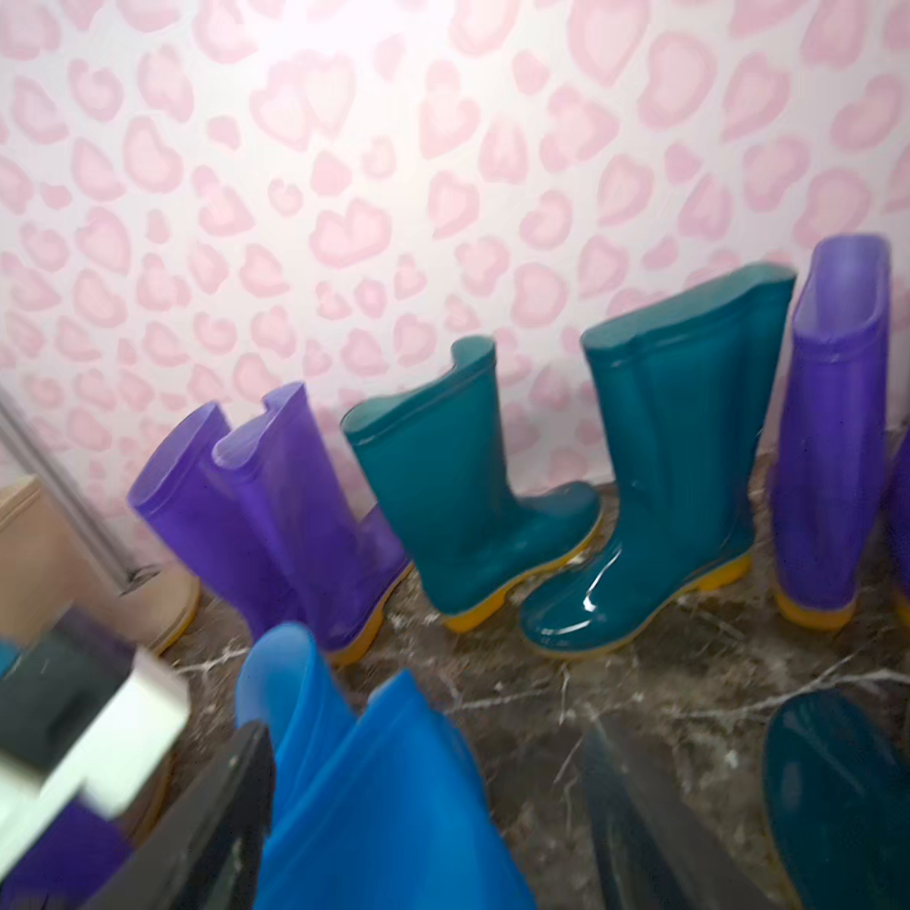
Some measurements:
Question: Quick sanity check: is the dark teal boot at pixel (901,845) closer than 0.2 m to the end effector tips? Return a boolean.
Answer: false

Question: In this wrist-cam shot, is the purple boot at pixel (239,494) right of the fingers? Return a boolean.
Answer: false

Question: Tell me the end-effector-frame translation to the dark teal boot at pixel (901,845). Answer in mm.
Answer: 249 mm right, 199 mm down and 92 mm forward

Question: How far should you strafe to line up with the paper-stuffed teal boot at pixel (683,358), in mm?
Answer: 187 mm right

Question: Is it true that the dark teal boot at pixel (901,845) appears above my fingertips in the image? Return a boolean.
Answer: false

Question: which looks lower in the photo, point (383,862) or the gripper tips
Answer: point (383,862)

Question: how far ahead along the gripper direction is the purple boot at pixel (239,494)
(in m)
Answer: 0.315 m

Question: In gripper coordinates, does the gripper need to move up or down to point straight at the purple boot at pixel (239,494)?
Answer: down

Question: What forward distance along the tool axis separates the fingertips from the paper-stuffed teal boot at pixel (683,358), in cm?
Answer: 30.1 cm

